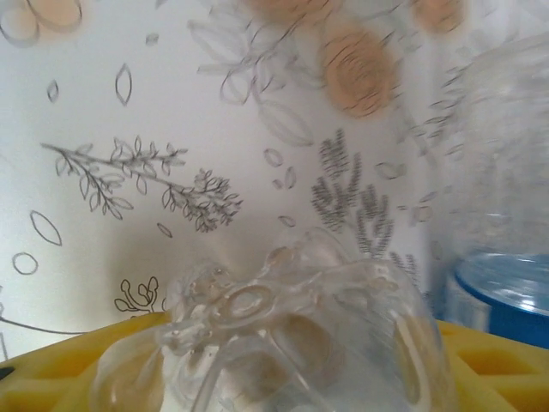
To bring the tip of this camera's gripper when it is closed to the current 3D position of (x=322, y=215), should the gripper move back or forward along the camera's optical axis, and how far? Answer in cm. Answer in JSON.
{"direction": "forward", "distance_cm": 2.1}

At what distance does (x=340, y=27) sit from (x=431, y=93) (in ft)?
0.135

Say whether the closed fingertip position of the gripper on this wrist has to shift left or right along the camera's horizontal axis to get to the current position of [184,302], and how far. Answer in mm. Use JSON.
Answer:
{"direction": "left", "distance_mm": 30}

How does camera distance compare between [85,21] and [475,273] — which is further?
[475,273]

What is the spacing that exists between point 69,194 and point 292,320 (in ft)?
0.242

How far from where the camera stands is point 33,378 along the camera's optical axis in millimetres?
62

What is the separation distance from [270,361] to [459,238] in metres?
0.090

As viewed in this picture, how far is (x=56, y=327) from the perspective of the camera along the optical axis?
97 mm

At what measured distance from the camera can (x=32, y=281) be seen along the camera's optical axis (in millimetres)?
93

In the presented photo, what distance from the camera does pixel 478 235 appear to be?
0.136 meters

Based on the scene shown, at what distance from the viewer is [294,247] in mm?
113

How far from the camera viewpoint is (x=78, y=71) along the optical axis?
3.49 inches

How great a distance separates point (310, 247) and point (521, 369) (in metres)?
0.064

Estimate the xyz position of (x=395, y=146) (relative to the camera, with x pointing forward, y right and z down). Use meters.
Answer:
(0.119, 0.042, -0.021)

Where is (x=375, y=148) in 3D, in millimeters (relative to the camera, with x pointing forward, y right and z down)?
(117, 34, -20)

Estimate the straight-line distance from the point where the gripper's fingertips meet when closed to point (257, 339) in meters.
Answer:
0.010

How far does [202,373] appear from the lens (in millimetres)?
98

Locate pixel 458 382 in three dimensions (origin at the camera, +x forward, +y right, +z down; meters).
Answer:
(0.063, 0.034, 0.033)

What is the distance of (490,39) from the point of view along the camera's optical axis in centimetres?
12.3

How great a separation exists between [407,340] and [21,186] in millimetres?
110

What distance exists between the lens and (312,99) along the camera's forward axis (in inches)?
4.25

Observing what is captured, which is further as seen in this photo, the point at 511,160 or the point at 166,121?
the point at 511,160

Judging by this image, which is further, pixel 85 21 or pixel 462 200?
pixel 462 200

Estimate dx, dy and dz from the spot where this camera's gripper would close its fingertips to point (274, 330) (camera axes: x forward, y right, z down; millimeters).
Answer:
(5, -3, 2)

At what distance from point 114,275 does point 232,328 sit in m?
0.039
